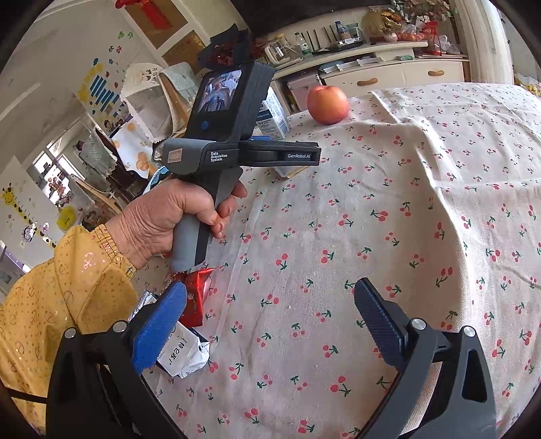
depth of the crumpled white wrapper at (184, 355)
(Unit: millimeters) It's roughly 156 millimeters from the lens.
What depth does the camera see the red wrapper at (196, 294) at? (Unit: millimeters) The depth is 196 millimeters.
Is the point at (359, 124) or is the point at (168, 383) the farther one from the camera? the point at (359, 124)
Find the real distance, not the image one, between the red wrapper at (196, 294) and the crumpled white wrapper at (184, 355). (Unit: millimeters) About 66 millimeters, straight-line.
What's the z-distance of the point at (265, 388) from the camera? (Unit: millimeters) 129 millimeters, roughly.
Which one is more in the foreground, the point at (381, 285) or the point at (330, 206)? The point at (381, 285) is nearer the lens.
